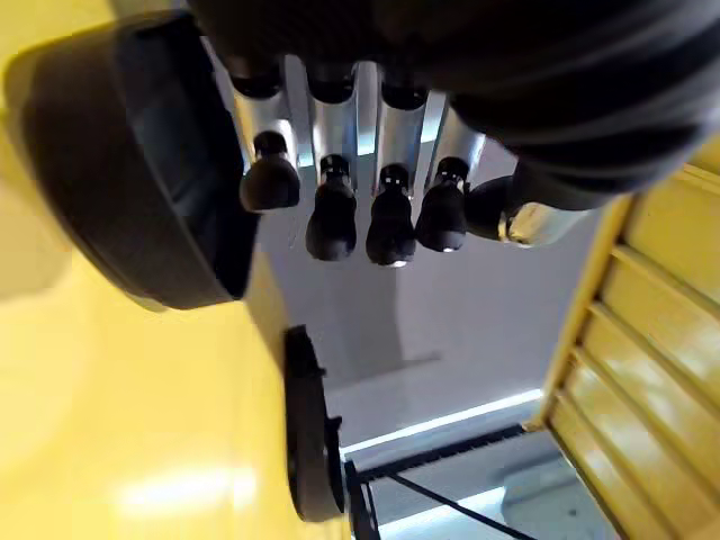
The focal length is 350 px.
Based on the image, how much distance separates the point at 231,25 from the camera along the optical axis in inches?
2.75

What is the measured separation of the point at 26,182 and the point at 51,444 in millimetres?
74

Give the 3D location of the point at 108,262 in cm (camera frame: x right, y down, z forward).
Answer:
(-9.5, -1.0, 12.9)

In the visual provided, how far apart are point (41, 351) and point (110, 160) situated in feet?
0.200

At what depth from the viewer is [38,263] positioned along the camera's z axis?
101mm

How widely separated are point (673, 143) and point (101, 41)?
0.527ft

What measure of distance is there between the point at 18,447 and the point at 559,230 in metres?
0.139

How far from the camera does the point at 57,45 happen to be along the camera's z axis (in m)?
0.116

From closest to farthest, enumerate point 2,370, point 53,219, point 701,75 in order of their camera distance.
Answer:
point 701,75 < point 2,370 < point 53,219

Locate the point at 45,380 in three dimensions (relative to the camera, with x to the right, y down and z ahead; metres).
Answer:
(-0.086, 0.025, 0.094)

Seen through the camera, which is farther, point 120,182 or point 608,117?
point 120,182

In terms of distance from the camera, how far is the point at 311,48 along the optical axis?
0.222 feet

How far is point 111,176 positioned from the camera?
0.114 metres

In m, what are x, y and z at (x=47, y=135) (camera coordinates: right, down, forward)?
(-0.098, -0.047, 0.107)

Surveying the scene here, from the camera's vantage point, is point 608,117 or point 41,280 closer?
point 608,117

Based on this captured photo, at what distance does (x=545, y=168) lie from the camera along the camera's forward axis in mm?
65

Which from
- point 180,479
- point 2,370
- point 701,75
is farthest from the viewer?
point 180,479

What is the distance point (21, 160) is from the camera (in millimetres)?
102

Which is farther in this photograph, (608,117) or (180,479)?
(180,479)

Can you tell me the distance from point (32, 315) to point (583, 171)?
0.134 meters

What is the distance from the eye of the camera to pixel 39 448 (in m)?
0.087

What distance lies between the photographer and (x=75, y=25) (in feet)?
0.465

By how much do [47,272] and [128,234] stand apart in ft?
0.087
